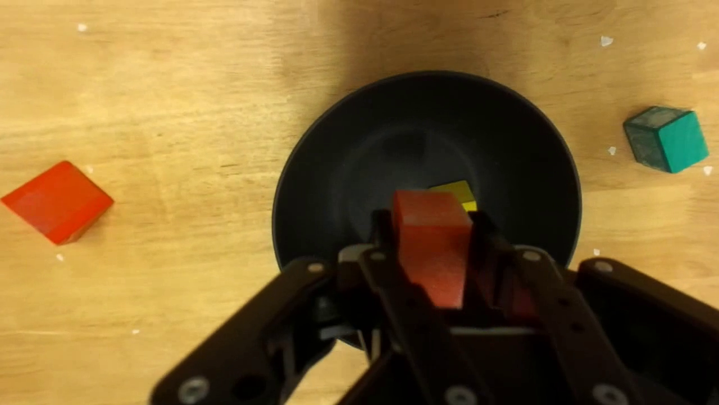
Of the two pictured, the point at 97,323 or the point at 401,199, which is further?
the point at 97,323

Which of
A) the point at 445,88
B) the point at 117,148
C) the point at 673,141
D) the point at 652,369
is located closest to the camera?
the point at 652,369

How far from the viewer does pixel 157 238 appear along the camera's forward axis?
0.296 meters

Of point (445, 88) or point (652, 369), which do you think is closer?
point (652, 369)

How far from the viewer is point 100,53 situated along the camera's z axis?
0.255 metres

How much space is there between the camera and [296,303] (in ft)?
0.335

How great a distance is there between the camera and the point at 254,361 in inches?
3.33

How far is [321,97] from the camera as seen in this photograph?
0.877 feet

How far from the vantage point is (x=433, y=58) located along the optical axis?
262 mm

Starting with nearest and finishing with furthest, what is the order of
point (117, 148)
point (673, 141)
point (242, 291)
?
point (673, 141), point (117, 148), point (242, 291)

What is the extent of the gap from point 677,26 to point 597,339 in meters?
0.271

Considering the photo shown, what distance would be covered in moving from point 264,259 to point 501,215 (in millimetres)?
172

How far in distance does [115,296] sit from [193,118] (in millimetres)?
150

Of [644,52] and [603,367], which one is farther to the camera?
[644,52]

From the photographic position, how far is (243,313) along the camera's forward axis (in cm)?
9.9

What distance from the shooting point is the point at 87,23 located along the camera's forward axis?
250 millimetres

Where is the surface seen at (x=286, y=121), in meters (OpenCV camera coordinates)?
(-0.050, -0.055, 0.272)

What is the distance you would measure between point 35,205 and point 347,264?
0.759ft

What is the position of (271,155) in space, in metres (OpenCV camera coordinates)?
(-0.061, -0.033, 0.279)

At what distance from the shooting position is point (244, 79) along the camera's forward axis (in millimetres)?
263

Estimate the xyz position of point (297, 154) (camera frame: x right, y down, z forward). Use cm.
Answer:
(-3.3, -2.6, 21.5)

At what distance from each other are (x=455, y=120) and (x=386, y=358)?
20.3 centimetres

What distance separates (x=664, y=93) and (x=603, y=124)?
0.043m
